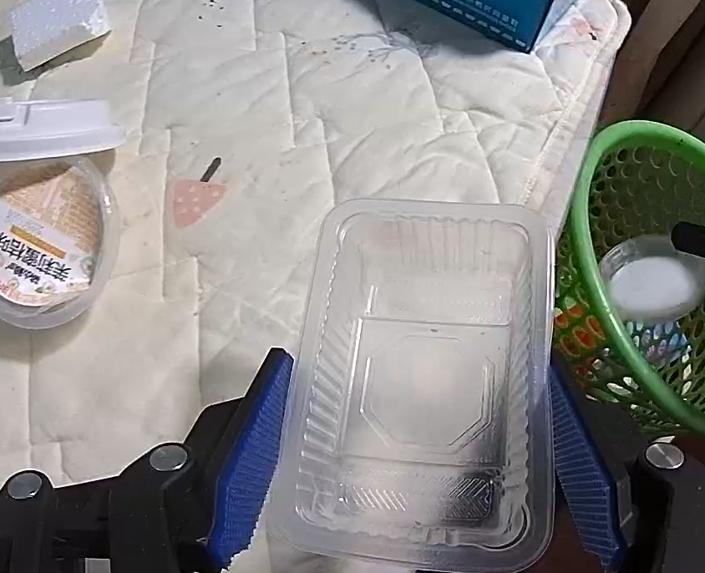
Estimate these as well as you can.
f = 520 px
Input: Is the orange printed label less than 10 cm away from where the picture was taken? (yes/no)
If it isn't there, say "can't see it".
Output: no
Input: Find a white cup lid. Give the pixel, then the depth in centimeters. If it isn't there, say "can't see it".
Output: (29, 131), 15.9 cm
Input: Where in the image can you see a cream quilted mat? If it isn't there, say "can't see it".
Output: (213, 78)
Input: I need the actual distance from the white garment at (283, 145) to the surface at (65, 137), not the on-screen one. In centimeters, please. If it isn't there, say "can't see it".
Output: can't see it
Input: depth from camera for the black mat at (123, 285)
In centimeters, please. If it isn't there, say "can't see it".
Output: can't see it
